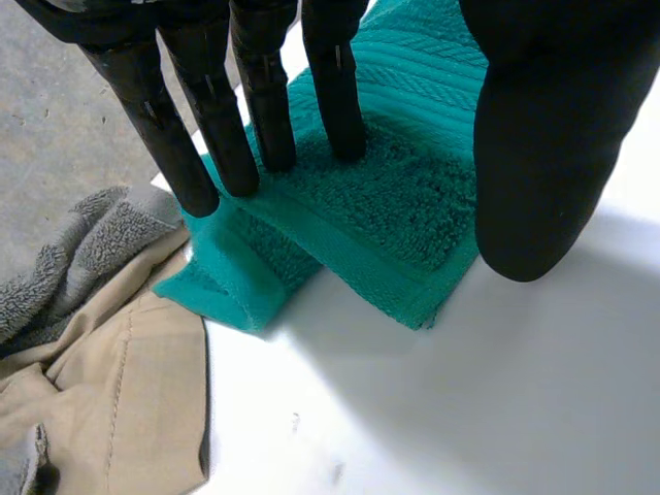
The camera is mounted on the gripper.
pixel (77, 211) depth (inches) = 11.6
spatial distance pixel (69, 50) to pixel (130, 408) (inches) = 21.8
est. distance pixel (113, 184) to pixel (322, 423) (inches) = 22.8
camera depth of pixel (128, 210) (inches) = 10.0
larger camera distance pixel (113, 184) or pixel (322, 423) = pixel (113, 184)
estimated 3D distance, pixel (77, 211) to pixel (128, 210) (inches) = 2.7
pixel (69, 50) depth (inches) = 20.6
